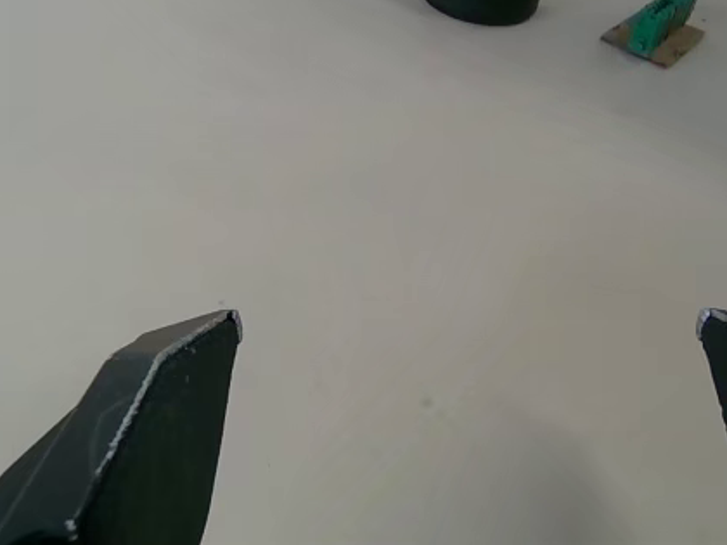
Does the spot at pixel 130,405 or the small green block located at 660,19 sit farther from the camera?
small green block located at 660,19
